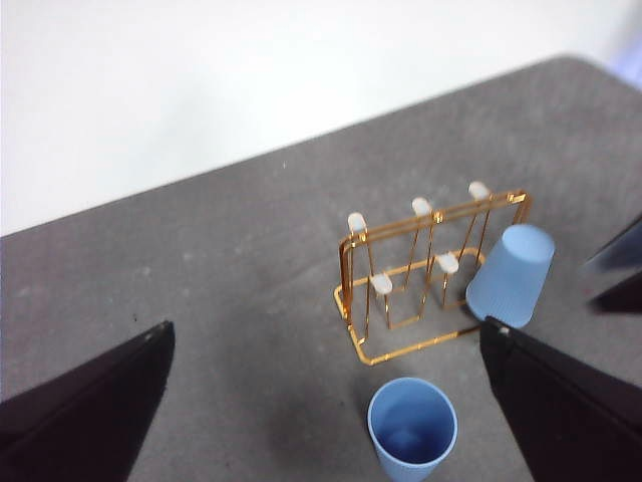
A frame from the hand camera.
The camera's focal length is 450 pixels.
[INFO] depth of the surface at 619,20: 39 inches.
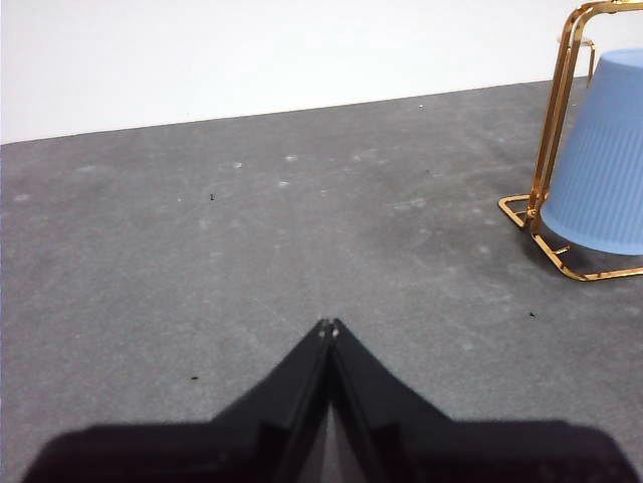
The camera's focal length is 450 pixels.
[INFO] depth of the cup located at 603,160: 11 inches.
